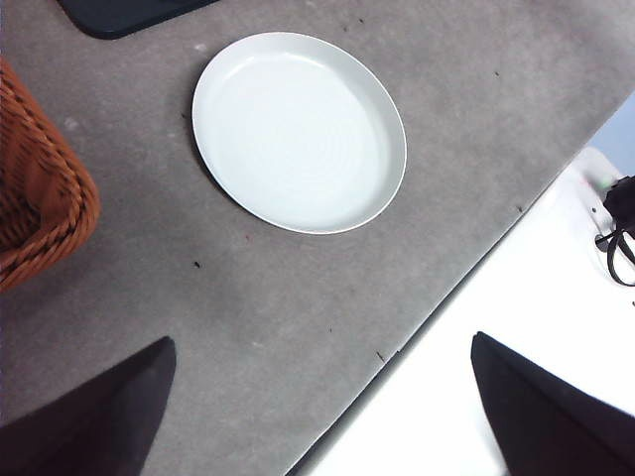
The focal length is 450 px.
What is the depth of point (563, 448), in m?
0.08
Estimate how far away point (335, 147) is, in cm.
40.2
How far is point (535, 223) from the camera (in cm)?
46.1
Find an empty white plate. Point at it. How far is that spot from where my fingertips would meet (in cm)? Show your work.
Where the fingertips would meet: at (328, 346), depth: about 12.3 cm
Empty white plate: at (299, 130), depth: about 39.3 cm
Ahead = object depth - fingertip depth = 39.3 - 12.3 = 27.0 cm
Right of the fingertips: about -2.4 cm
Down from the fingertips: about -12.4 cm
Straight-line distance = sqrt(ahead^2 + right^2 + down^2) = sqrt(27.0^2 + (-2.4)^2 + (-12.4)^2) = 29.8 cm
